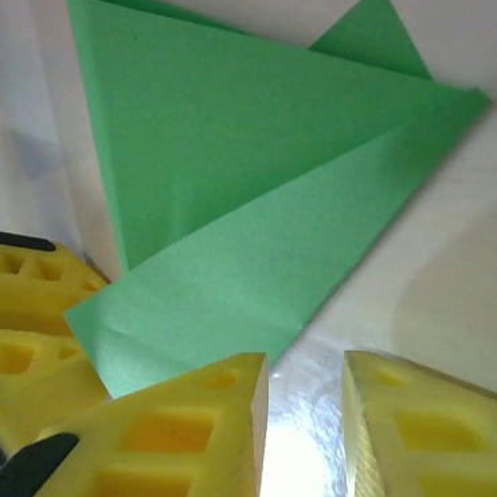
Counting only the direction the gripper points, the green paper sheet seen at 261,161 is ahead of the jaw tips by 0.6 in.
